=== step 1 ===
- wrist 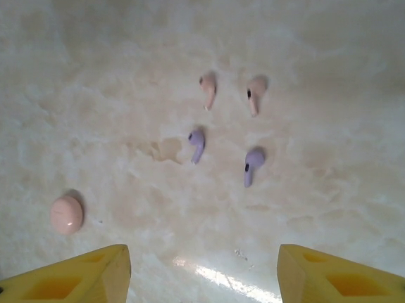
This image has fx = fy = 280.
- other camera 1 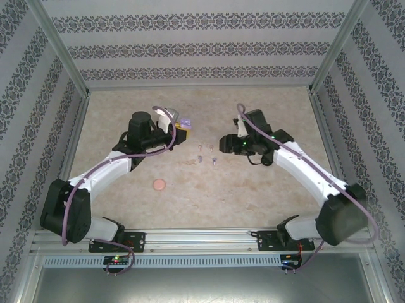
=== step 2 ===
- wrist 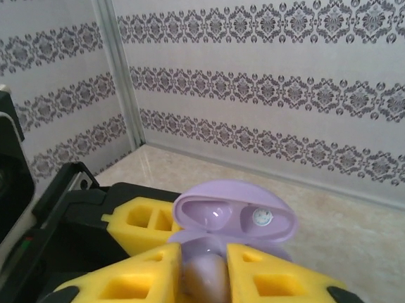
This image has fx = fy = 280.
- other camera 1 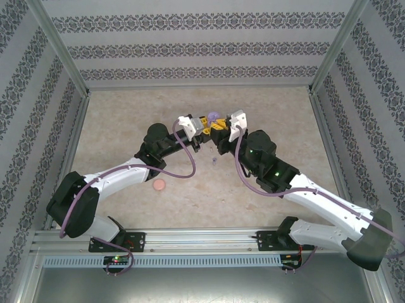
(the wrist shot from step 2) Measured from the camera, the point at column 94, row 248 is 123 mm away.
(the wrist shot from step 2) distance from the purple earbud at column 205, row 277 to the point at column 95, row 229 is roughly 55 mm
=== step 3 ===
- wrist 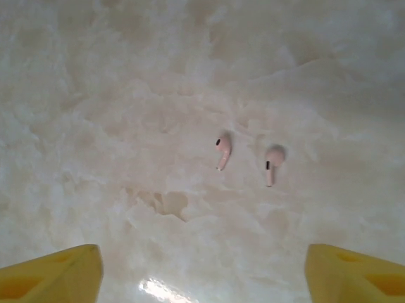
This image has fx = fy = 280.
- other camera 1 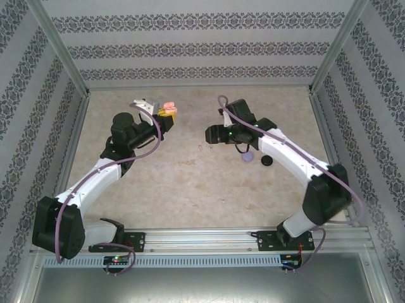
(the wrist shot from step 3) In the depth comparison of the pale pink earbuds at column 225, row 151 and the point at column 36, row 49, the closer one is the pale pink earbuds at column 225, row 151.
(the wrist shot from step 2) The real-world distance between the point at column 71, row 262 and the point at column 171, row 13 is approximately 653 mm.
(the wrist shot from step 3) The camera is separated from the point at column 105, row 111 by 333 mm.
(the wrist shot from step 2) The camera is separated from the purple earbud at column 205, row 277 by 82 mm.
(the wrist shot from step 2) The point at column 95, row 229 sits 113 mm from the camera.
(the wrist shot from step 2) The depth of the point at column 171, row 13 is 653 mm.
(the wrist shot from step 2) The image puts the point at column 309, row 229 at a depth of 516 mm.
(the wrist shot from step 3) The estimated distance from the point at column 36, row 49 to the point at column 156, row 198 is 293 mm.
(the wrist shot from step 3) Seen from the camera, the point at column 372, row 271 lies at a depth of 71 mm.
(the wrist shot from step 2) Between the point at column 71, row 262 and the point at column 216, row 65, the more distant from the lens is the point at column 216, row 65.
